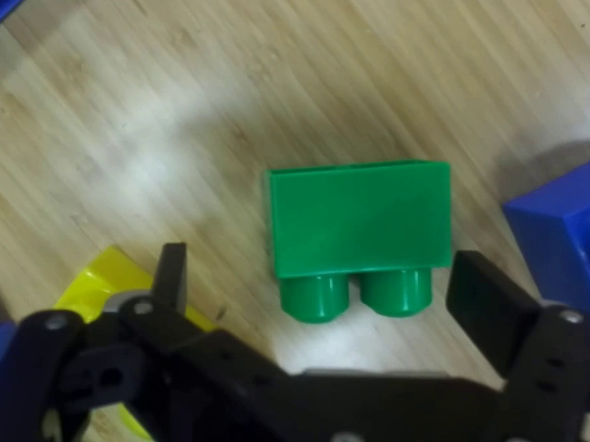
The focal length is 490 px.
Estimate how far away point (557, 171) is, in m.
0.20
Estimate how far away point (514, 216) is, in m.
0.20
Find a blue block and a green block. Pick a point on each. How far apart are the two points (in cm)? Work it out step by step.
Blue block: at (583, 222), depth ≈ 16.5 cm
Green block: at (358, 215), depth ≈ 16.4 cm
Difference across the image ≈ 7.6 cm
Depth difference = 16.5 - 16.4 = 0.1 cm
Total distance = sqrt(difference across the image^2 + depth difference^2) = sqrt(7.6^2 + 0.1^2) = 7.6 cm
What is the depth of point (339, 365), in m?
0.22
